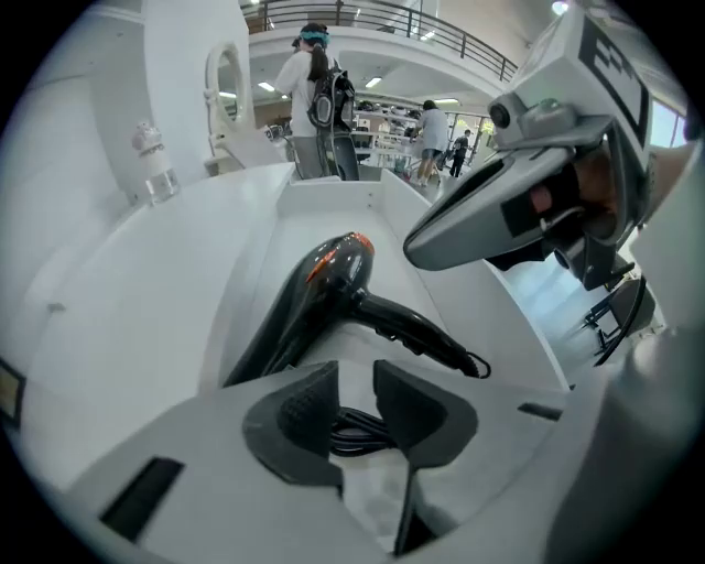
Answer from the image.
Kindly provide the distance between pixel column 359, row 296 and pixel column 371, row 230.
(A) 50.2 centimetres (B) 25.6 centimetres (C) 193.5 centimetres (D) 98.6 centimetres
(B)
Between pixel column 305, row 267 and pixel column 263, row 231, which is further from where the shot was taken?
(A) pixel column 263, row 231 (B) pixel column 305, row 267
(A)
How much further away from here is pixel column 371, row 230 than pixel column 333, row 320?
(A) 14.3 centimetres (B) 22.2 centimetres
(B)
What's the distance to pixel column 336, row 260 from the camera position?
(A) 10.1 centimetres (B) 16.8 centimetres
(B)
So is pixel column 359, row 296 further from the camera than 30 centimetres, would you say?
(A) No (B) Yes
(A)
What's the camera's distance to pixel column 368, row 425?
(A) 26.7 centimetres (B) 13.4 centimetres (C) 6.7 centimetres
(B)
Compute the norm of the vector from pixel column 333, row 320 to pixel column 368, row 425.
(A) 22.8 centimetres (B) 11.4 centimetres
(B)
